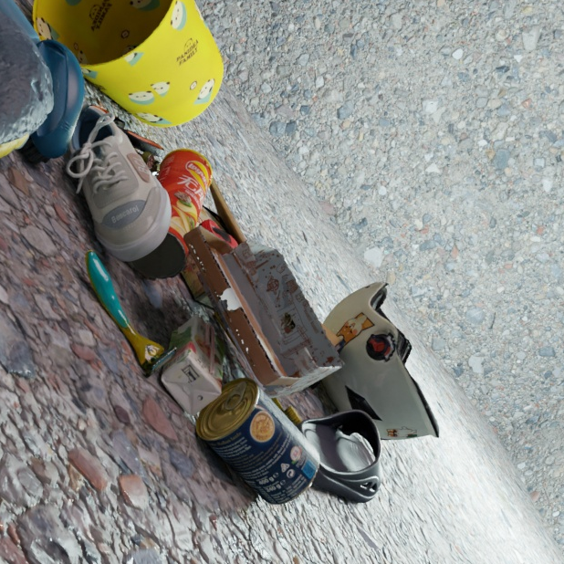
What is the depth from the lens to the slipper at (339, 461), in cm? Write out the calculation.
Edges: (353, 409), (353, 502)
Physical size parallel to the image plane ≈ 12.2 cm
Size in the image = 502 - 409 = 93 px
Focal length ≈ 840 px
Depth = focal length * physical size / size in the image = 840 * 12.2 / 93 = 110.2 cm
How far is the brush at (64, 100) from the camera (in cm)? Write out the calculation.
Edges: (54, 40), (45, 160)
Physical size parallel to the image plane ≈ 12.8 cm
Size in the image = sqrt((54 - 45)^2 + (160 - 40)^2) = 120 px
Depth = focal length * physical size / size in the image = 840 * 12.8 / 120 = 89.6 cm
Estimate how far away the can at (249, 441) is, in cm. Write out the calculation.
Edges: (215, 398), (306, 489)
Physical size parallel to the image plane ≈ 12.8 cm
Size in the image = sqrt((306 - 215)^2 + (489 - 398)^2) = 129 px
Depth = focal length * physical size / size in the image = 840 * 12.8 / 129 = 83.3 cm
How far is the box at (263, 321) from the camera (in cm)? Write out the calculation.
Edges: (198, 226), (292, 393)
Physical size parallel to the image plane ≈ 21.5 cm
Size in the image = sqrt((292 - 198)^2 + (393 - 226)^2) = 192 px
Depth = focal length * physical size / size in the image = 840 * 21.5 / 192 = 94.1 cm
